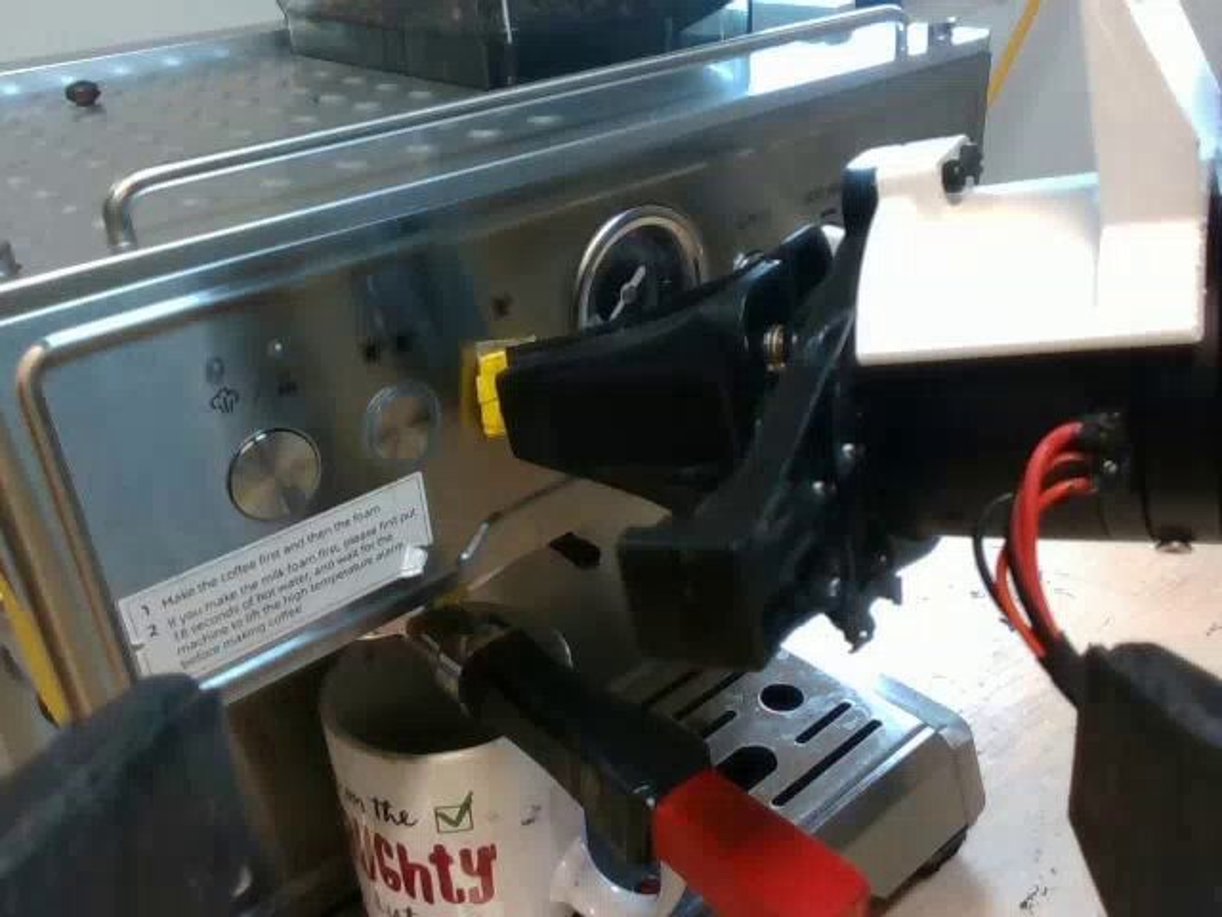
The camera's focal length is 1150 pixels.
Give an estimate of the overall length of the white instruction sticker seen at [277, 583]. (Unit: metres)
Best guess, 0.067 m.
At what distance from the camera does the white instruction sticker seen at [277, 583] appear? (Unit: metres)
The white instruction sticker seen at [277, 583] sits about 0.243 m away.
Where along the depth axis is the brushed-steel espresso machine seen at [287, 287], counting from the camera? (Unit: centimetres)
Estimated at 22.3 cm.
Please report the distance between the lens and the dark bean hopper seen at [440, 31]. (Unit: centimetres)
Maybe 33.0 cm.
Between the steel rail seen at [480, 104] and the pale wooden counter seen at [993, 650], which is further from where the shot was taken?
I think the pale wooden counter.
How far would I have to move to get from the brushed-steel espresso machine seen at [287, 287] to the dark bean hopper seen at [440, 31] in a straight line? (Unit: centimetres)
The distance is about 14.1 cm.
